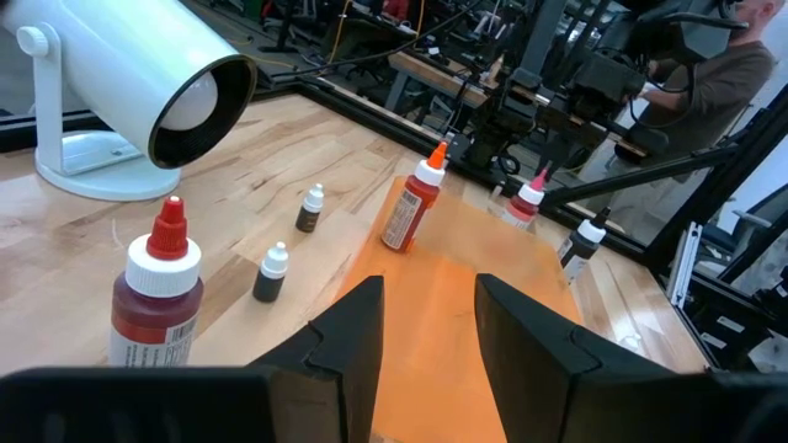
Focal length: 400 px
Making a two-panel strip of the red bottle at <156, 294> and the orange-tipped bottle at <422, 185> arranged as they are in the photo, which panel goes on the left, the red bottle at <156, 294> or the orange-tipped bottle at <422, 185>? -> The red bottle
Does moving the red bottle at <156, 294> to the image centre require decreasing its x-coordinate? -> No
To bring the camera into contact with one of the red bottle at <156, 294> or the orange-tipped bottle at <422, 185>, which needs more travel? -> The orange-tipped bottle
If the orange-tipped bottle at <422, 185> were put where the red bottle at <156, 294> is and the red bottle at <156, 294> where the orange-tipped bottle at <422, 185> is, would the red bottle at <156, 294> be moving toward the camera? -> No
